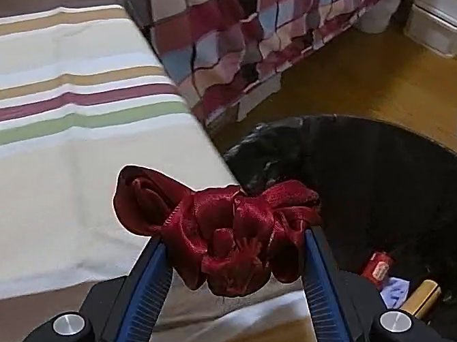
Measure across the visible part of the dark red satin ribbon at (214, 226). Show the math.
Actual size ~ 3.0 cm
Endpoints: (210, 291), (218, 188)
Size in pixels = sqrt((218 - 210)**2 + (291 - 188)**2) = 103 px
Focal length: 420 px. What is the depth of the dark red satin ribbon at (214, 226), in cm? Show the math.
Depth = focal length * actual size / size in pixels = 420 * 3.0 / 103 = 12.2 cm
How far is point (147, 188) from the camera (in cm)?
11.8
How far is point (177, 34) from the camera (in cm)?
60.1
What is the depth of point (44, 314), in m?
0.142
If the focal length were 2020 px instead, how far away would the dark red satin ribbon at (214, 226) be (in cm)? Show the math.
Depth = focal length * actual size / size in pixels = 2020 * 3.0 / 103 = 58.8 cm
